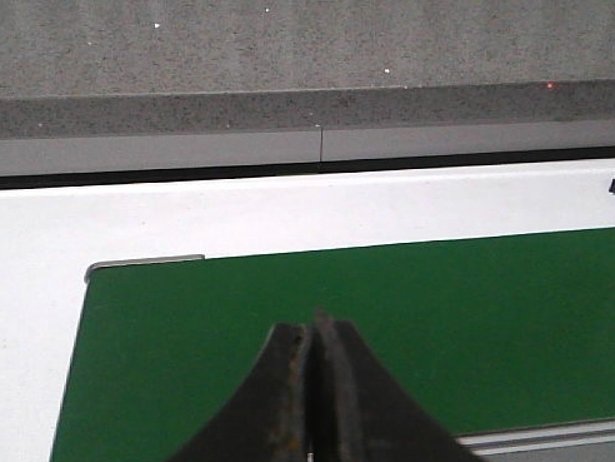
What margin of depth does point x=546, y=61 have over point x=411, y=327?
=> about 21.3 cm
